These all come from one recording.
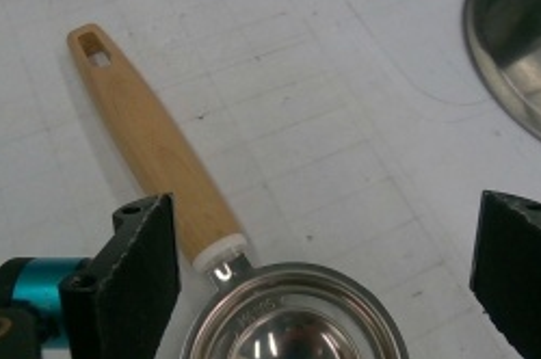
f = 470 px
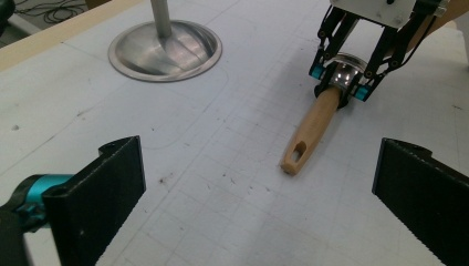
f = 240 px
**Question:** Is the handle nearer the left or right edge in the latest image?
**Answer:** Right

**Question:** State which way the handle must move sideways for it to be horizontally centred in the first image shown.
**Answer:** Right

